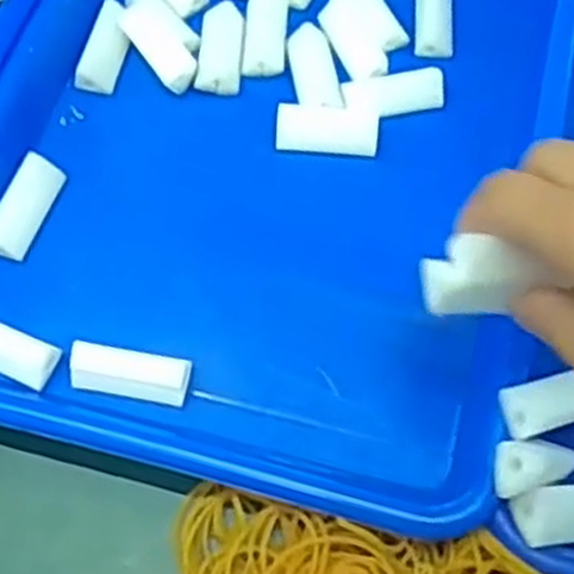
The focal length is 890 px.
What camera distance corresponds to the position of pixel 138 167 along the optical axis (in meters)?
0.409

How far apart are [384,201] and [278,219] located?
4.8 cm

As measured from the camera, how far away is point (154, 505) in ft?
1.134

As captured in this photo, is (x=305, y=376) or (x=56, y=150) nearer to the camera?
(x=305, y=376)

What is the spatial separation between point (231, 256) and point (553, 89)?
16.0 cm

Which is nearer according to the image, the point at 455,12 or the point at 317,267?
the point at 317,267

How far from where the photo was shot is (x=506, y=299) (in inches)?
10.84

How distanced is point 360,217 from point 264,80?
8.4 centimetres

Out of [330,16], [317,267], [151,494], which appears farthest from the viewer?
[330,16]

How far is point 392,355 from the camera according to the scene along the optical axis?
36.6 centimetres

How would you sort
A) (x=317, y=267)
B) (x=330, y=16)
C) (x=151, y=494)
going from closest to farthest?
(x=151, y=494) → (x=317, y=267) → (x=330, y=16)

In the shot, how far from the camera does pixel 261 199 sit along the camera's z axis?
404 mm

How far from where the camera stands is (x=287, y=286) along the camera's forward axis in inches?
15.35

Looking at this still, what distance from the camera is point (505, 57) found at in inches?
16.97

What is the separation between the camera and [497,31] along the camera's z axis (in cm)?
43.9

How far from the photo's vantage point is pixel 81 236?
0.397 metres

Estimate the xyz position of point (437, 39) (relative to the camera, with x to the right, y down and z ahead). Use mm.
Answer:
(73, -119, 423)

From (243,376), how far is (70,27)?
188 mm

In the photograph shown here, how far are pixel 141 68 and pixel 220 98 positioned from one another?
0.043 m

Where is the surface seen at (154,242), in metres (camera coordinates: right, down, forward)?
(-0.059, -0.020, 0.400)

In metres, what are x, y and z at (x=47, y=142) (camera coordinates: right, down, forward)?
(-0.109, -0.066, 0.402)

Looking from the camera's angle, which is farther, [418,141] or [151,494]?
[418,141]

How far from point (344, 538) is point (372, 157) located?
16.8cm
